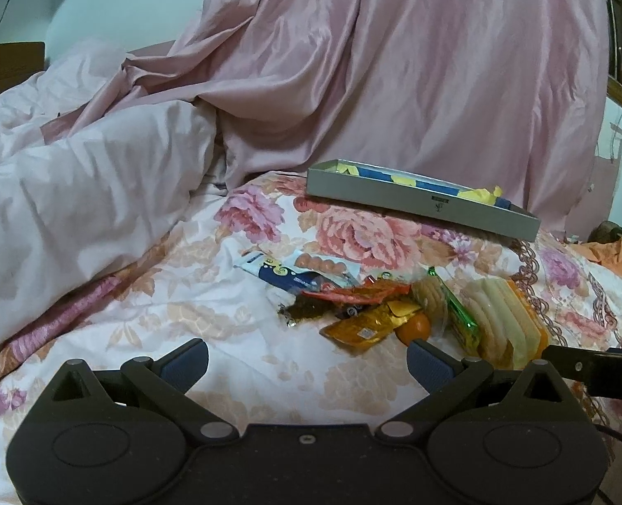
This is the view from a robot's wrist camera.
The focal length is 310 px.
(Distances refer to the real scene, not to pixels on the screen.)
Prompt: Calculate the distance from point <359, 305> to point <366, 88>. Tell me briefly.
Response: From point <359, 305> to point <366, 88> it is 56.6cm.

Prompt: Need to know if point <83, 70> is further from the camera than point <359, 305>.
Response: yep

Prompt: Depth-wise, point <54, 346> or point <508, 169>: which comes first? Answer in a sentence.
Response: From the camera's viewpoint, the closer of point <54, 346> and point <508, 169> is point <54, 346>.

